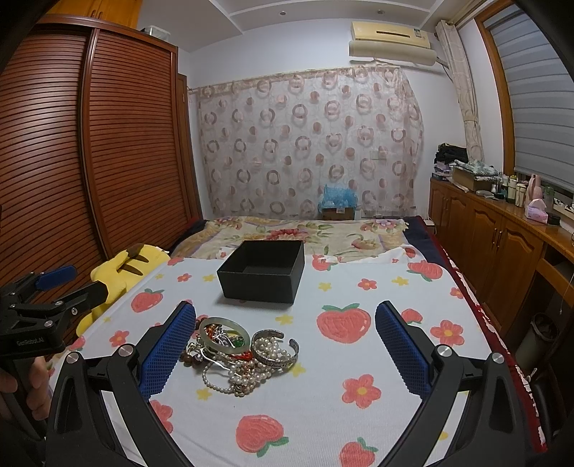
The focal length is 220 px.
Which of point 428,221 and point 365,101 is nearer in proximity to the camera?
point 365,101

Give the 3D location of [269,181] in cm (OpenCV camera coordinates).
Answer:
(-16.4, -61.8, 221.3)

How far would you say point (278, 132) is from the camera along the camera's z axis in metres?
1.994

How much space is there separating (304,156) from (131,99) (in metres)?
1.628

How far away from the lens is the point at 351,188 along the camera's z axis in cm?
209.4

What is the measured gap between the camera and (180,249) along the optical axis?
44.70 inches

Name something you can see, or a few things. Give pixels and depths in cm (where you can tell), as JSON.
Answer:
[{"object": "silver cuff", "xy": [274, 350], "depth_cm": 25.5}, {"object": "floral quilt", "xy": [297, 233], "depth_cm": 137.7}, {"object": "black box", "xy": [264, 270]}]

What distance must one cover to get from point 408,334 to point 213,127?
2505 millimetres

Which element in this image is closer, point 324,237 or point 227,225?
point 324,237

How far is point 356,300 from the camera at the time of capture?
34.1 cm

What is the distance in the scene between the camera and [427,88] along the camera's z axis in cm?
146.5

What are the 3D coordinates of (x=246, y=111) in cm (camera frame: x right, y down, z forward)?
(-40.1, -133.4, 194.9)

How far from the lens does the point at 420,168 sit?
1.844 metres

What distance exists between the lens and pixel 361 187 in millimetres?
2063

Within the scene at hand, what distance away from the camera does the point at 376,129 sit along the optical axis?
1.787 m

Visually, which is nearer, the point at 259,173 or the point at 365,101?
the point at 365,101

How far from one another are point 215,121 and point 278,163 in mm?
849

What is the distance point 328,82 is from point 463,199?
5.227 ft
